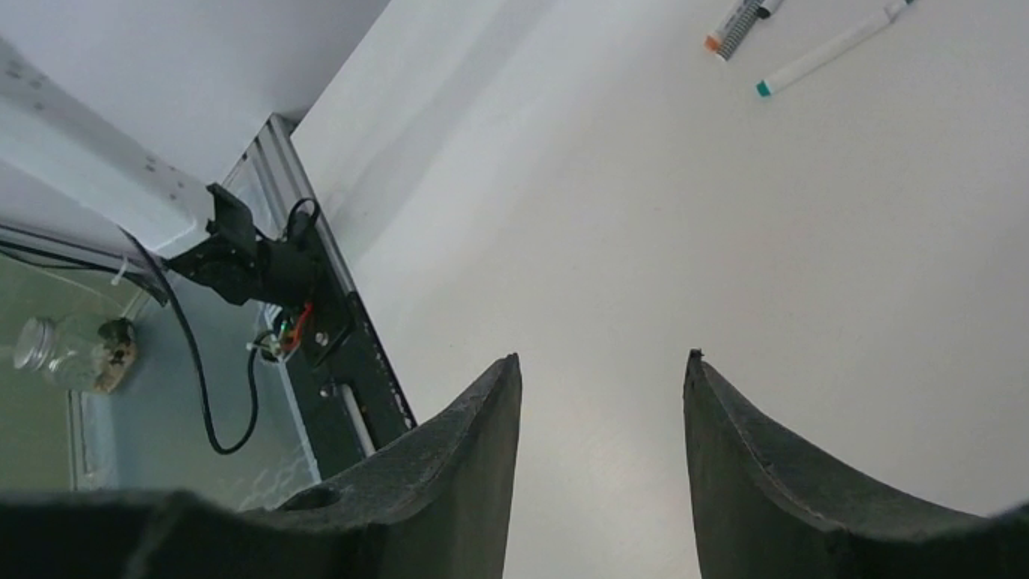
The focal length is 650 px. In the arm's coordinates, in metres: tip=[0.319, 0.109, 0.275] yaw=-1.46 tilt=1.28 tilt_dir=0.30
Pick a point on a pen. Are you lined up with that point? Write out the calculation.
Pen: at (880, 21)
Going straight down, the gripper lands at: (853, 461)
Offset right in the picture ≈ 0.052 m
Offset up in the picture ≈ 0.277 m
Picture right, in the arm's axes = (cos(yaw), sin(yaw)) = (cos(-1.46), sin(-1.46)) = (0.111, -0.994)
Picture up, in the arm's axes = (-sin(yaw), cos(yaw)) = (0.994, 0.111)
Move = offset right × picture right + offset up × picture up = 0.052 × (0.111, -0.994) + 0.277 × (0.994, 0.111) = (0.281, -0.021) m
Target = tip + move = (0.319, 0.109) + (0.281, -0.021) = (0.600, 0.088) m
Distance to move = √(0.281² + (-0.021)²) = 0.282 m
Lined up (within 0.02 m)? 0.282 ≥ 0.02, so no
